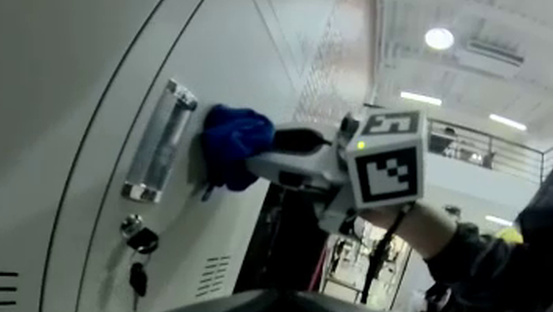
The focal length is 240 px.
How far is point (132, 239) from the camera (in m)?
0.170
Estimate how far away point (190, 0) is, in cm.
16.8
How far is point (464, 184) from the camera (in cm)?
323.2
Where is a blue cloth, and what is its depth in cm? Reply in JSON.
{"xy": [235, 135], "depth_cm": 23.8}
